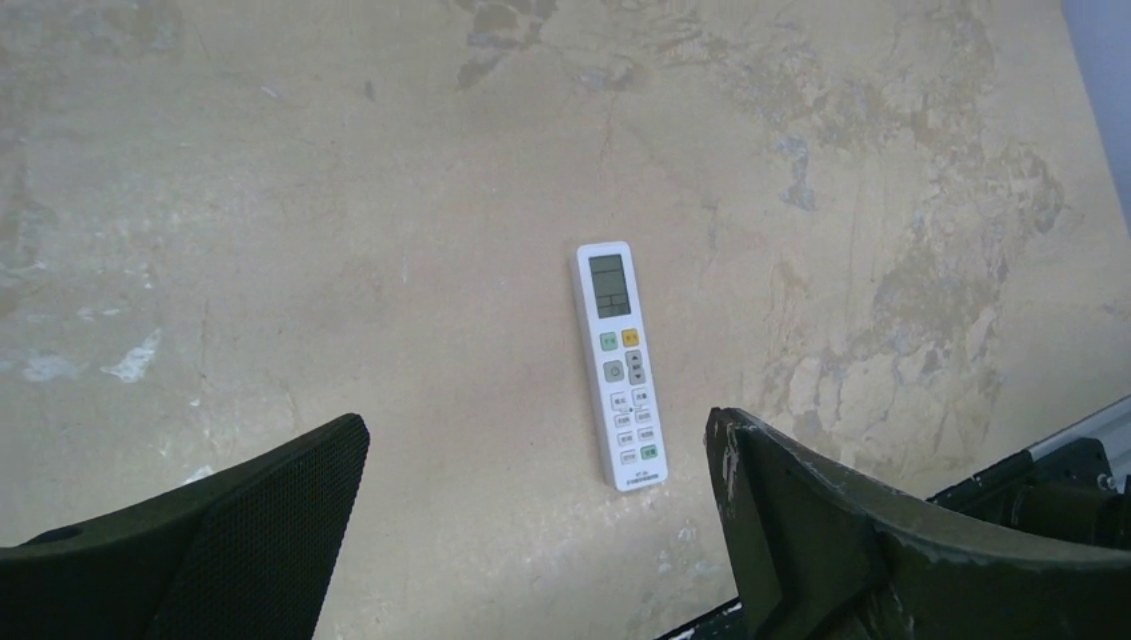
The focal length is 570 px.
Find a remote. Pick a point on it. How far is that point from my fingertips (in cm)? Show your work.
Where the fingertips would meet: at (543, 419), depth ≈ 14.8 cm
Remote: at (618, 363), depth ≈ 34.3 cm
Forward = object depth − fingertip depth = 34.3 − 14.8 = 19.5 cm
Right of the fingertips ≈ 3.4 cm
Down from the fingertips ≈ -0.1 cm
Straight-line distance = √(forward² + right² + down²) = √(19.5² + 3.4² + (-0.1)²) = 19.8 cm
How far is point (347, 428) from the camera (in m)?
0.133
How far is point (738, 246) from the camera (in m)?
0.401
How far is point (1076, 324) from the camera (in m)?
0.501
